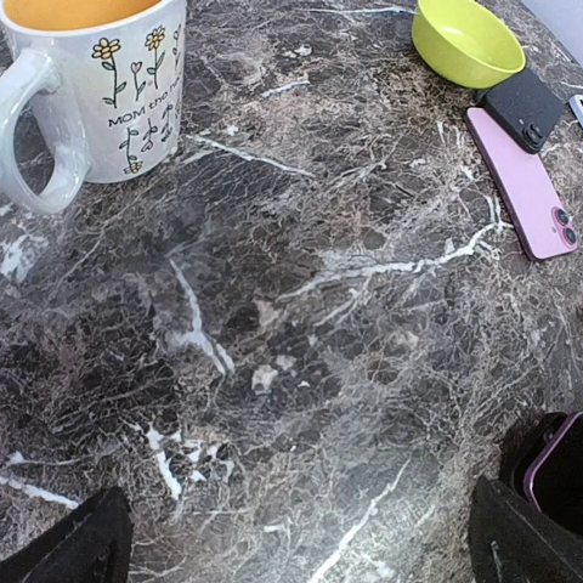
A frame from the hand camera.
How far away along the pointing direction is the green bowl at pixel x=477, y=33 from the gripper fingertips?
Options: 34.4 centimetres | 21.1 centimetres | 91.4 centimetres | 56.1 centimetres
34.4 centimetres
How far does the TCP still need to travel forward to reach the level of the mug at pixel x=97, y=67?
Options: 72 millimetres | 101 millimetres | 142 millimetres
101 millimetres
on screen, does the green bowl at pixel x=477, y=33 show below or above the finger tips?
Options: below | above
above
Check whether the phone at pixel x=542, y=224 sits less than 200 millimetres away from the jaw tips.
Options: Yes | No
No
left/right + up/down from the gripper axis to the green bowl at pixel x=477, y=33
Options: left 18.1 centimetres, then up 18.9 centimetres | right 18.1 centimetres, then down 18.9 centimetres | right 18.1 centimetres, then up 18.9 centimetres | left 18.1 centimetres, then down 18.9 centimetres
right 18.1 centimetres, then up 18.9 centimetres
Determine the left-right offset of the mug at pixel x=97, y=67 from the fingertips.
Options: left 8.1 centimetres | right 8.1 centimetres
left 8.1 centimetres
